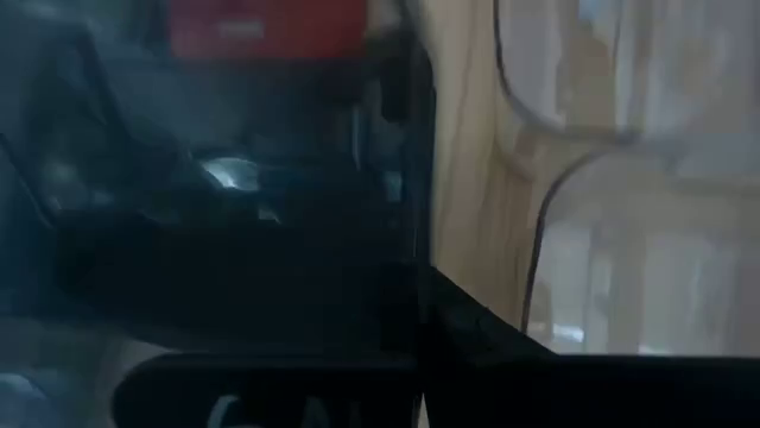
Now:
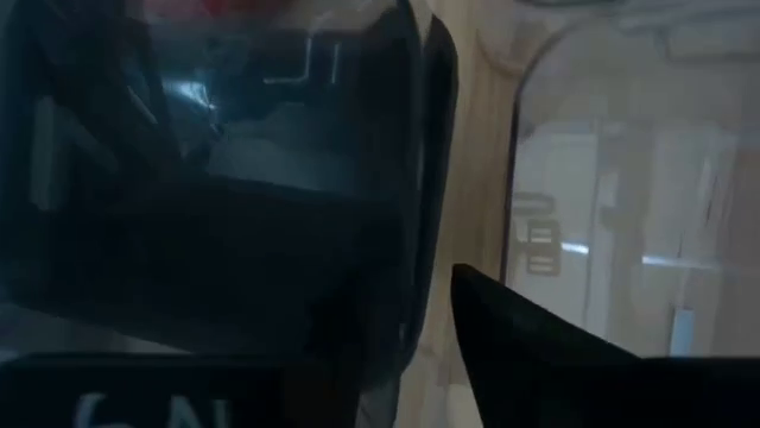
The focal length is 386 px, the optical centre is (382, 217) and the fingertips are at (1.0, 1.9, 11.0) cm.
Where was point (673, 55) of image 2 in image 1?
[681, 175]
